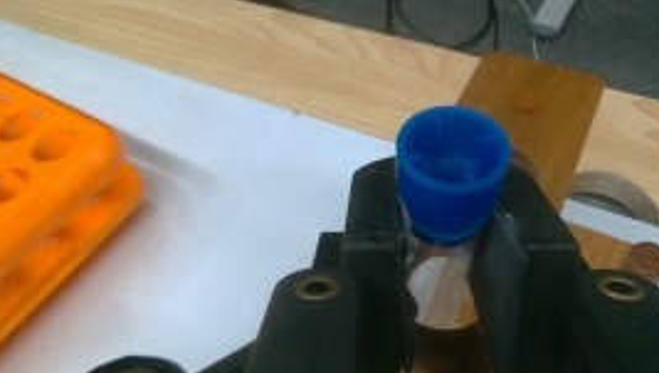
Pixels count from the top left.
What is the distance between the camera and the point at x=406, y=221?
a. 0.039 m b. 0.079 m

b

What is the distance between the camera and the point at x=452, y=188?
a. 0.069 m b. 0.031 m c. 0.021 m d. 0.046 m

a

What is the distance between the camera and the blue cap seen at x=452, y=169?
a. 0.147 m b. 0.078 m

b

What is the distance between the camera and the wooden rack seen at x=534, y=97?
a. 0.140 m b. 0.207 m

a

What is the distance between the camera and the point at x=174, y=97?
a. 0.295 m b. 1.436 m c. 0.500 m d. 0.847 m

a

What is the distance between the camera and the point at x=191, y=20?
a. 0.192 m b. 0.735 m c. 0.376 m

c

